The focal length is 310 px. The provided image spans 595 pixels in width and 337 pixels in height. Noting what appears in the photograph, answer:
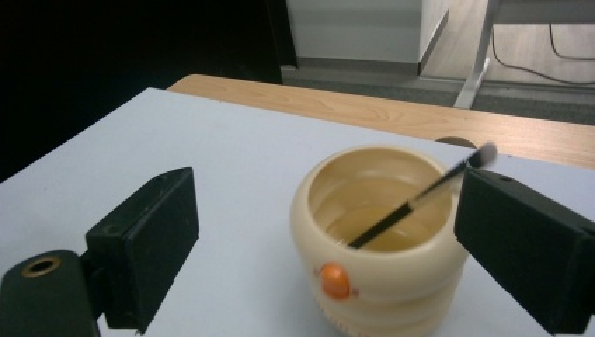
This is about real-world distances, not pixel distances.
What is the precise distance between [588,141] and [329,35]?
1739mm

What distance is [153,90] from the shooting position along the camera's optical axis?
1.894ft

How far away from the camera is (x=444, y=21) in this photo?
2149mm

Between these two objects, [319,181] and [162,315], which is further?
[162,315]

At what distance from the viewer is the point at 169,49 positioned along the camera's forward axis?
4.060ft

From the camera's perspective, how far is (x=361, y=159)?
0.684 ft

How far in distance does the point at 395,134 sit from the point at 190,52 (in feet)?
4.002

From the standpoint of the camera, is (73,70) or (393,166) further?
(73,70)

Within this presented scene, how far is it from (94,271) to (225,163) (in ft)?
1.053

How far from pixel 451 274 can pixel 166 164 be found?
14.14 inches

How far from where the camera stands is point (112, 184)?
0.394 metres

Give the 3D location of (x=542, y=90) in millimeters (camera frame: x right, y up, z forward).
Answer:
(1207, 386, 1480)

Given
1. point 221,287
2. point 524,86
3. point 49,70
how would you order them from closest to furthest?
point 221,287 < point 49,70 < point 524,86

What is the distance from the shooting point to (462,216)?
0.306 feet

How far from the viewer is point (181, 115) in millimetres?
491

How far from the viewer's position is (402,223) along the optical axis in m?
0.229

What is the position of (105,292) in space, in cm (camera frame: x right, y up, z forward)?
(-4.0, -2.6, 6.3)

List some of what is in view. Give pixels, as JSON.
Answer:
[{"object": "cream pot", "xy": [383, 239]}, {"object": "slanted brush", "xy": [414, 202]}]
